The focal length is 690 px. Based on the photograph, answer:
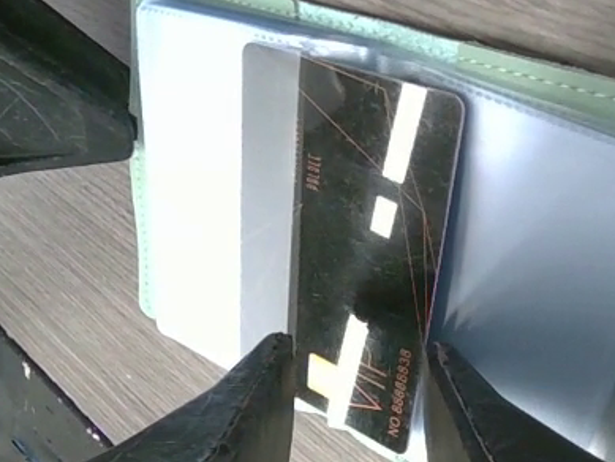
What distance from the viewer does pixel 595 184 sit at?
111 mm

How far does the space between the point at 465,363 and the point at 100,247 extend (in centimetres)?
16.5

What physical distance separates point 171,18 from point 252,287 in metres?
0.067

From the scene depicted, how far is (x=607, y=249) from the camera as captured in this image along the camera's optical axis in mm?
112

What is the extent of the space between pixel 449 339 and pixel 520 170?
0.040m

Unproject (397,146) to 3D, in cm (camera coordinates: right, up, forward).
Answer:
(1.8, 1.6, 13.4)

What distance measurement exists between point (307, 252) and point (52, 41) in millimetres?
89

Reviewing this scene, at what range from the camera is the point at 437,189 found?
0.131 m

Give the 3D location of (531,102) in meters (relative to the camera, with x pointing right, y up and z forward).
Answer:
(0.039, 0.023, 0.118)

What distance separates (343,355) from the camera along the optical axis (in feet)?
0.519

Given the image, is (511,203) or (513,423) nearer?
(513,423)

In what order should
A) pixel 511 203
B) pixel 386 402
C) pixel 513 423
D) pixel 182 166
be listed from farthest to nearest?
pixel 182 166, pixel 386 402, pixel 511 203, pixel 513 423

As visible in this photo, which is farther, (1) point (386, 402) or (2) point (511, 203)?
(1) point (386, 402)

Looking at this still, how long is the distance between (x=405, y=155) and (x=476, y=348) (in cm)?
4.2

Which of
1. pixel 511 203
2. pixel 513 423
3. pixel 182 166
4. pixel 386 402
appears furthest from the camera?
pixel 182 166

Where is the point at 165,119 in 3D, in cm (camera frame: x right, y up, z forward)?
(-3.5, 2.8, 17.9)

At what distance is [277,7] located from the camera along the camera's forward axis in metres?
0.158

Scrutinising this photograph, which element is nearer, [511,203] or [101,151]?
[511,203]

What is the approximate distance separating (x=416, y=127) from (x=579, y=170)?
0.032 m

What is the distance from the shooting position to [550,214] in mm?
118

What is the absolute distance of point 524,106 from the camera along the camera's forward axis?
11.7 cm

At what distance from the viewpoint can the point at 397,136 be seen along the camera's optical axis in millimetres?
133

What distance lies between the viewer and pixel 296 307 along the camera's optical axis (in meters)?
0.165
